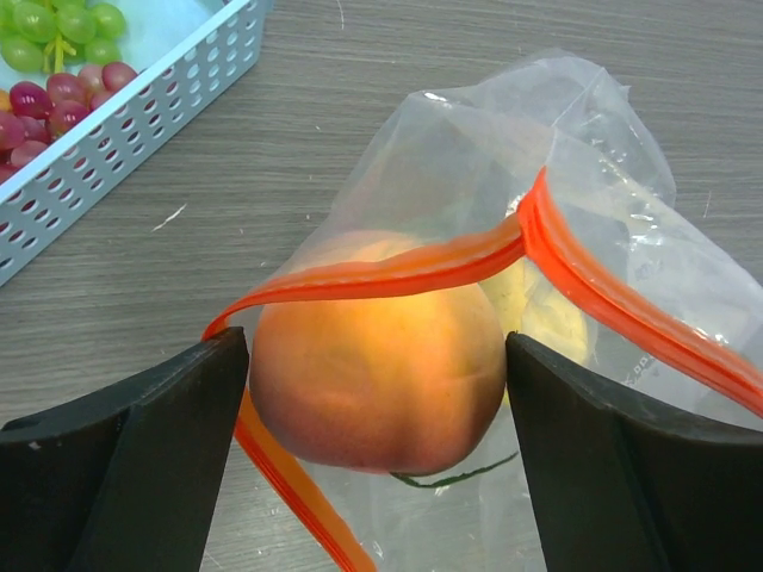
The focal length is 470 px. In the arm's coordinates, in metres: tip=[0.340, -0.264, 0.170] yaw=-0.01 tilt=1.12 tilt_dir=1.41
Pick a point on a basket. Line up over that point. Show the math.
Basket: pixel (43, 199)
Going straight down, the gripper lands at: (375, 341)
Gap right in the picture ≈ -0.133 m
Gap up in the picture ≈ 0.070 m
Picture right, in the arm's axes = (cos(yaw), sin(yaw)) = (cos(-0.01), sin(-0.01)) = (1.000, -0.010)
Picture up, in the arm's axes = (-sin(yaw), cos(yaw)) = (0.010, 1.000)
Move = gap right × picture right + gap up × picture up = -0.133 × (1.000, -0.010) + 0.070 × (0.010, 1.000) = (-0.132, 0.071) m
Target = tip + move = (0.340, -0.264) + (-0.132, 0.071) = (0.208, -0.193) m
Length of the move = √((-0.132)² + 0.071²) = 0.150 m
Lined up already (within 0.02 m)? 0.150 ≥ 0.02, so no
